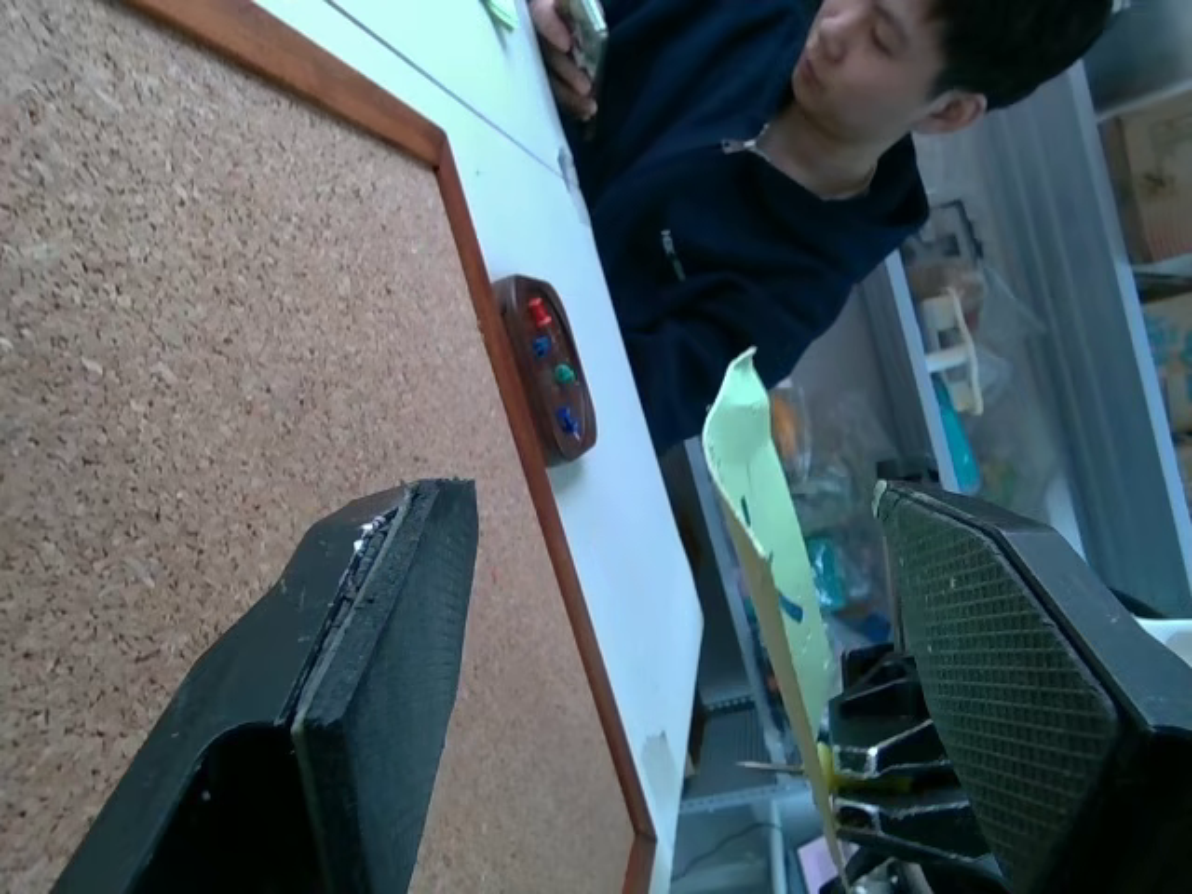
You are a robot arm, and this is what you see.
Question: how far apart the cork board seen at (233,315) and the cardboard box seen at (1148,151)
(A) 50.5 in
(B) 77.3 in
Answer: A

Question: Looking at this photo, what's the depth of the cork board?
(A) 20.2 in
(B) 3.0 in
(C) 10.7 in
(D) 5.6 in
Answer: D

